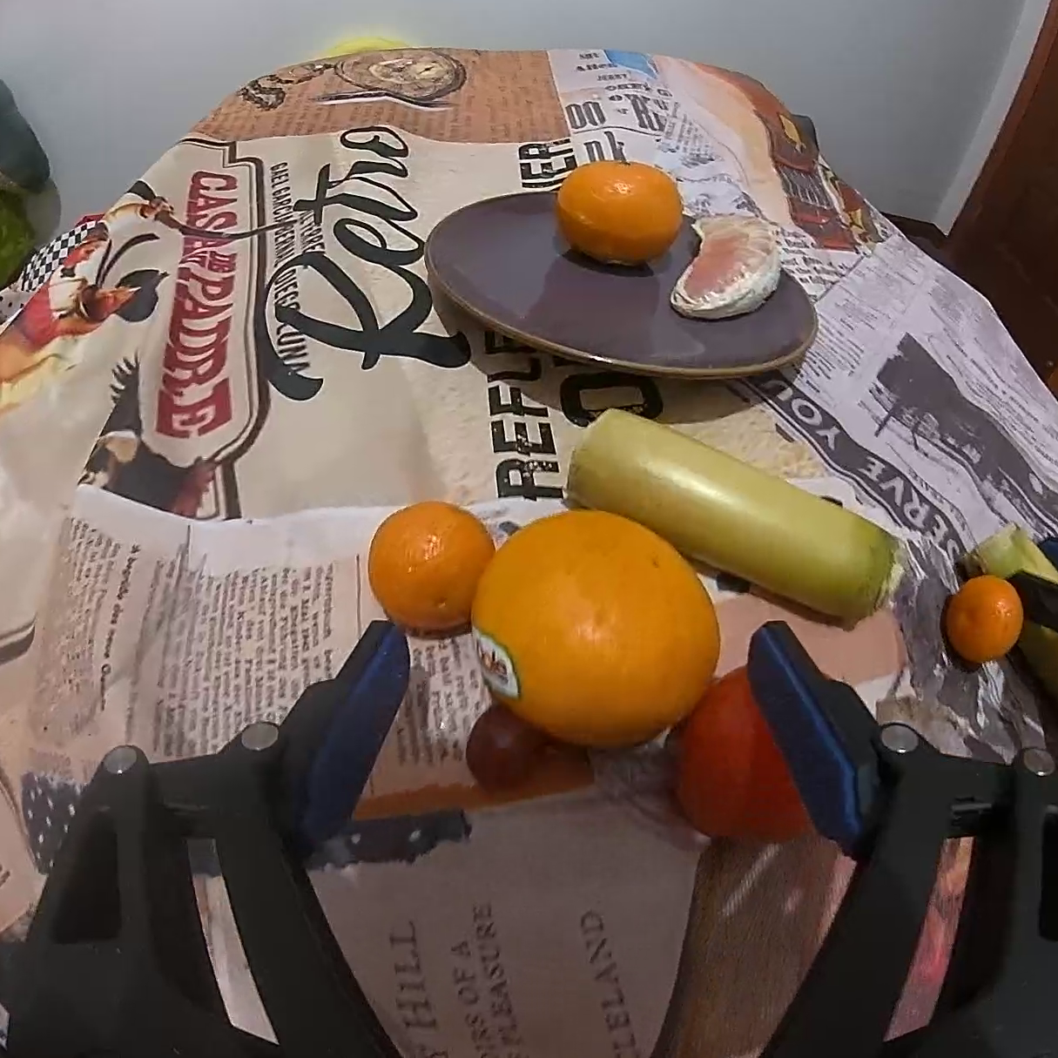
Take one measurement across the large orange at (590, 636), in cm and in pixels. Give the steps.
Actual span ≈ 4.9 cm
Opposite edges: (535, 725), (655, 535)
Span in the image = √((655 - 535)² + (725 - 535)²) = 225 px
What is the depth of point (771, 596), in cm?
16.7
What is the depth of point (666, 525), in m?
0.16
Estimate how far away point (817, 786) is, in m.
0.07
